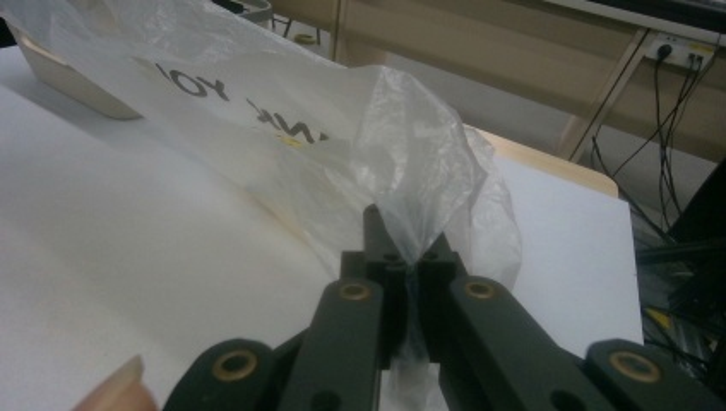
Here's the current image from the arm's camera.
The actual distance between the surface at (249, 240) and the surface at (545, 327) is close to 24 cm.
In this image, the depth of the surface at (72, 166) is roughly 34 cm.
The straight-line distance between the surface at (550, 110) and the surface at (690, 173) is 104 cm.
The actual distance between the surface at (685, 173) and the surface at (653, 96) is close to 38 cm.
